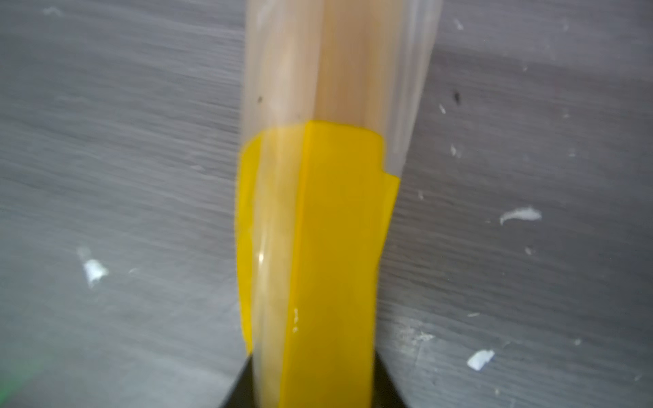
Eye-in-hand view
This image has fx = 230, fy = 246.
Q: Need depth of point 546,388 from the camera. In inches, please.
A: 3.9 in
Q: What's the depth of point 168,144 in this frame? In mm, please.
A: 116 mm
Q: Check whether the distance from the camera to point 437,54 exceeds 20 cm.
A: no
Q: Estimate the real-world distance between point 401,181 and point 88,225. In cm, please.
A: 16.1 cm
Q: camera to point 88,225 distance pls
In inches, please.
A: 4.8 in
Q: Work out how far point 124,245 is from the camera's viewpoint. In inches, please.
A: 4.7 in
